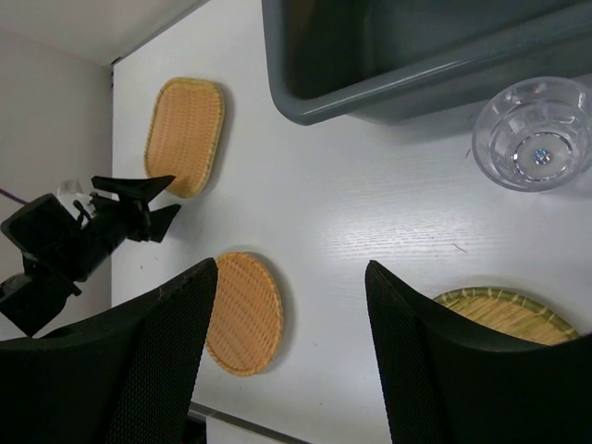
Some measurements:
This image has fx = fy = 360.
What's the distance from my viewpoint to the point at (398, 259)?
0.41 metres
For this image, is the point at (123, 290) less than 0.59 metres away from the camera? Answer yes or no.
no
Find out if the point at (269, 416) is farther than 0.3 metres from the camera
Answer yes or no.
yes
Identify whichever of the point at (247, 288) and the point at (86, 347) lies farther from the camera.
the point at (247, 288)
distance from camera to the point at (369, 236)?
0.43 metres
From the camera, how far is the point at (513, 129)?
0.33 metres
